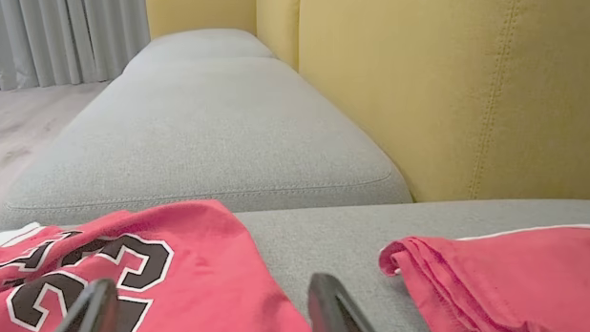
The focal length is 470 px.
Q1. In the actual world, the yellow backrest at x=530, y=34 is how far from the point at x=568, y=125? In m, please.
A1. 0.107 meters

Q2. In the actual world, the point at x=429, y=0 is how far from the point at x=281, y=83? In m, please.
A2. 0.456 meters

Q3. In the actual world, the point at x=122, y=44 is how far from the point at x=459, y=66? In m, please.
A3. 3.353 meters

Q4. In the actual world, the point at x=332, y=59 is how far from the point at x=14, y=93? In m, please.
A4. 3.039 meters

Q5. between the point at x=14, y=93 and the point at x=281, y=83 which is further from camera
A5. The point at x=14, y=93

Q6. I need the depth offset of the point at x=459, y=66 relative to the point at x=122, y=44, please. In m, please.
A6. -2.917 meters

